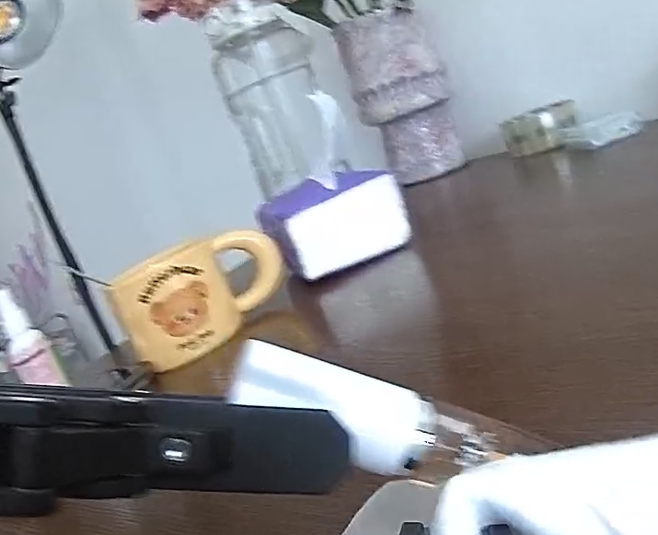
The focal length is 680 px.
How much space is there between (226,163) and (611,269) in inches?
39.21

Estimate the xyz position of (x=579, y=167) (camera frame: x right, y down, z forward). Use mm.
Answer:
(233, -100, 619)

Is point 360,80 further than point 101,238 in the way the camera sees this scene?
No

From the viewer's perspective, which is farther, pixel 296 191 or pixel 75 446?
pixel 296 191

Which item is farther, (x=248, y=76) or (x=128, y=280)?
(x=248, y=76)

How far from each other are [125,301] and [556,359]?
1.119 feet

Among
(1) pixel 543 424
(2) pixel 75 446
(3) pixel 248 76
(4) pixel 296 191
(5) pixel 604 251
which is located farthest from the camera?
(3) pixel 248 76

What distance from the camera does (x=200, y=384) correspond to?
0.45m

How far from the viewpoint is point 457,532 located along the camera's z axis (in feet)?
0.39

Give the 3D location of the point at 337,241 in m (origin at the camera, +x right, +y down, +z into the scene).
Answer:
(0.006, -0.021, 0.558)

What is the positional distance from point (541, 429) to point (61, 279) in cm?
174.4

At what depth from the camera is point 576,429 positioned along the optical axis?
22.1 centimetres

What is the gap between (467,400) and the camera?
277 mm

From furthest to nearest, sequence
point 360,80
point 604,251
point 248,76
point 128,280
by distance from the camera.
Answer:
point 360,80 → point 248,76 → point 128,280 → point 604,251

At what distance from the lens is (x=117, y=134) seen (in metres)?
1.42

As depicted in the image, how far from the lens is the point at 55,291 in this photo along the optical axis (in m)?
1.82

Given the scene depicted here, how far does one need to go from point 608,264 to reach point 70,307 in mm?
1665

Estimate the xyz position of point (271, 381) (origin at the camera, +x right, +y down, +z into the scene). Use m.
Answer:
(-0.014, 0.026, 0.156)

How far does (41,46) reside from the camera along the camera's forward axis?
3.735 ft

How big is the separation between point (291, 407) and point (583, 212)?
0.39 m

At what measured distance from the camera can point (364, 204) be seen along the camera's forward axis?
559mm

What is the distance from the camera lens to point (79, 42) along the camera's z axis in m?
1.39

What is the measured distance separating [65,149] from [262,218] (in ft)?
3.67
